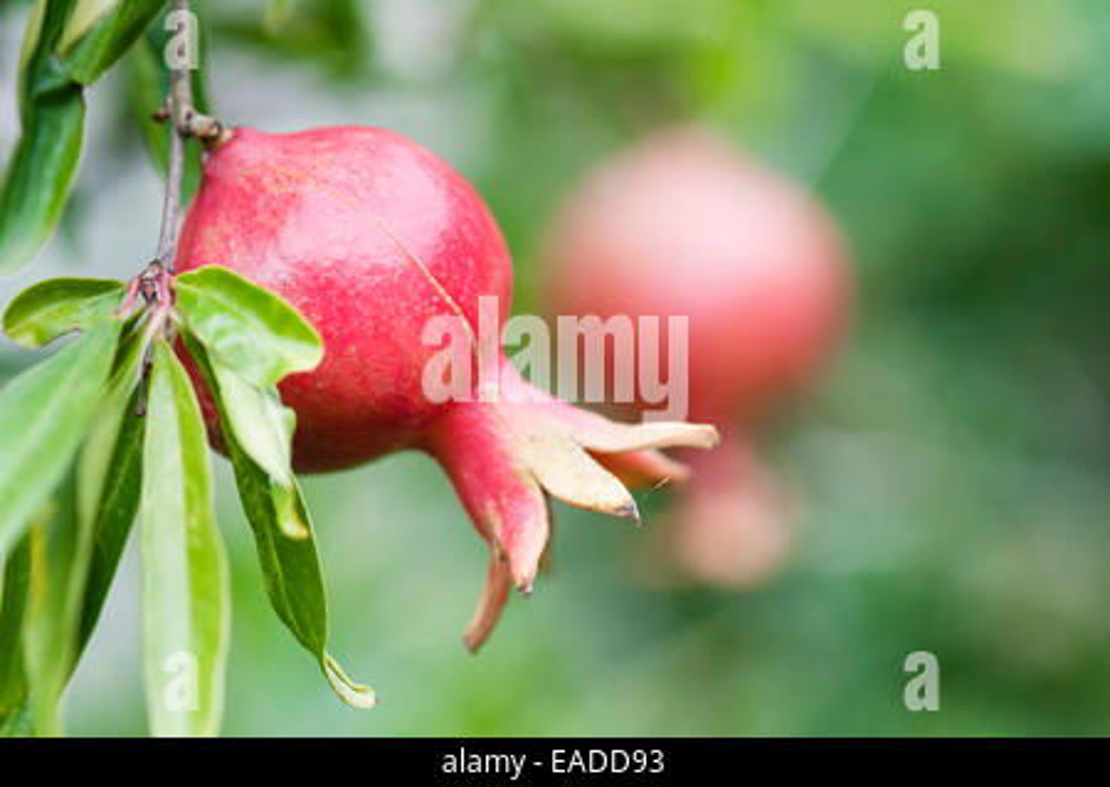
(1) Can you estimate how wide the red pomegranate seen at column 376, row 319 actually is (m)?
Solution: 0.06 m.
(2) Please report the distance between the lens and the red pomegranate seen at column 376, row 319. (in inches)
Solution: 15 in.
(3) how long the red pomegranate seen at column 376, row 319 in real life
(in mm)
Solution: 93 mm.
